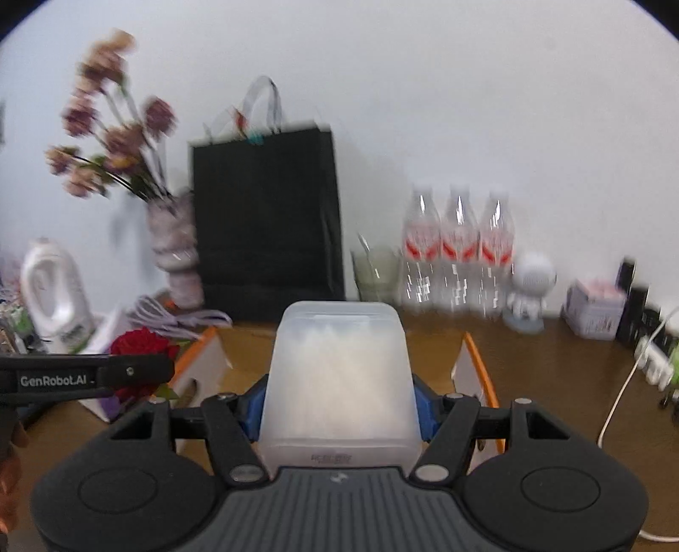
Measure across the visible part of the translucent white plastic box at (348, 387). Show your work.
Real size ~ 5.2 cm
Endpoints: (267, 389), (413, 386)
Size in pixels = sqrt((413 - 267)**2 + (389 - 386)**2) = 146 px
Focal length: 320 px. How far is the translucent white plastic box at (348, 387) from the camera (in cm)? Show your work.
Depth = focal length * real size / size in pixels = 320 * 5.2 / 146 = 11.4 cm
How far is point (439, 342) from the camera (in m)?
0.365
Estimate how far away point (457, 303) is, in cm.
54.3
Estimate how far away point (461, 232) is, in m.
0.472
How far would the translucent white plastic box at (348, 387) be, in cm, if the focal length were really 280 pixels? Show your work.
Depth = focal length * real size / size in pixels = 280 * 5.2 / 146 = 10.0 cm
